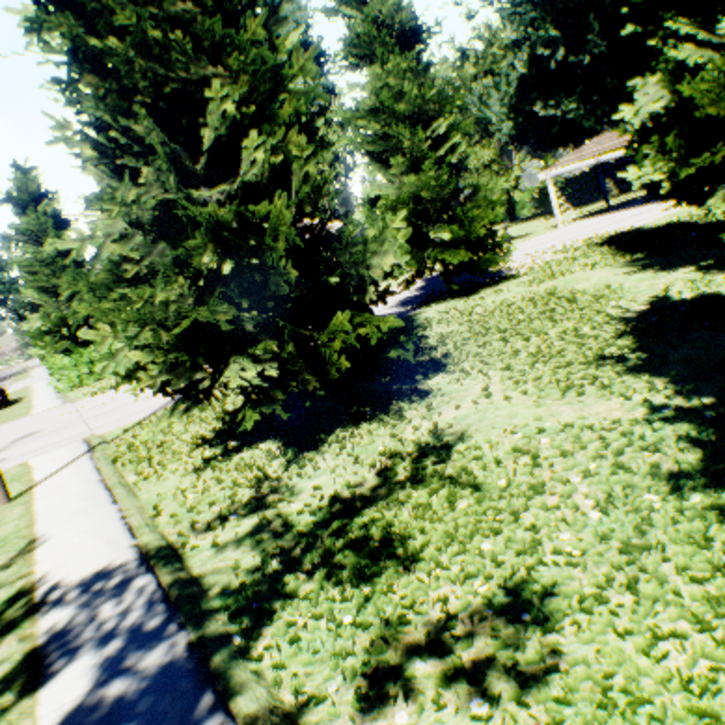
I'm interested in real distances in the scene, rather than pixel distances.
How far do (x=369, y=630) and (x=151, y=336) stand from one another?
4.89 metres

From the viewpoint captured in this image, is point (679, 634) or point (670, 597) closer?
point (679, 634)

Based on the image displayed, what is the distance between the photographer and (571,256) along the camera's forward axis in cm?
2267

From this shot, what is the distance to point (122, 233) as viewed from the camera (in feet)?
28.2

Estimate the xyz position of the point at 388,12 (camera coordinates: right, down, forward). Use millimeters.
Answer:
(787, -10971, 18130)

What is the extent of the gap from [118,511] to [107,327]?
2817mm

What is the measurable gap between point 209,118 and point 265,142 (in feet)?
2.79

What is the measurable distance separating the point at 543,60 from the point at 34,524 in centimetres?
4751

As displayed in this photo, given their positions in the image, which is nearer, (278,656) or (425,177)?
(278,656)

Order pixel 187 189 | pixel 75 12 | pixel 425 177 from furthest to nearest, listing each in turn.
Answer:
pixel 425 177, pixel 187 189, pixel 75 12

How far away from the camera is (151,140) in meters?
7.48

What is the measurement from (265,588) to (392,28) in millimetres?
18404

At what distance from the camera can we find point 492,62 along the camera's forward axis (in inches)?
2278

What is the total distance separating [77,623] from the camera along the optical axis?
572cm

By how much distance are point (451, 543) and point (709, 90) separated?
34.0ft

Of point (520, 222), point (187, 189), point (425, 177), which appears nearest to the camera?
point (187, 189)

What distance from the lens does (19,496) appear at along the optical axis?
11.1m

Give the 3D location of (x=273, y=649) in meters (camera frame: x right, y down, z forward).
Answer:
(-0.70, 2.18, 4.66)

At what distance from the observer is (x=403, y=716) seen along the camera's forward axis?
3634 mm

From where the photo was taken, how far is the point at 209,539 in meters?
6.98

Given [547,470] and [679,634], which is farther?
[547,470]

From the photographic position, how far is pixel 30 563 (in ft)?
24.8

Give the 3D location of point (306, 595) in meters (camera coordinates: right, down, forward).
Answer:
(-0.49, 1.95, 5.13)
